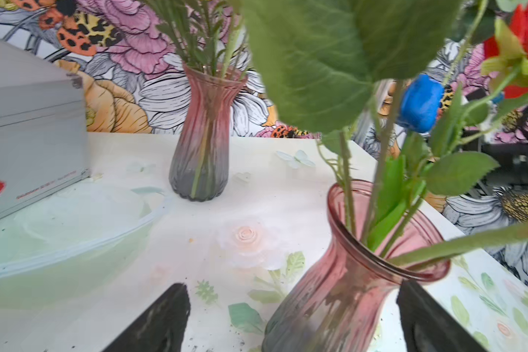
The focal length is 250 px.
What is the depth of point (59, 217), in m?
0.34
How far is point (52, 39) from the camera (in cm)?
41.4
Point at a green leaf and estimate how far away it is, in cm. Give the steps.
Pixel: (460, 169)
Edges: (446, 156), (472, 187)
Apparent size = sqrt((472 - 446)^2 + (187 - 156)^2) = 40 px
True size: about 2.8 cm
Distance = focal length * true size / apparent size = 250 * 2.8 / 40 = 17.5 cm
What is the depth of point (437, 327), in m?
0.07
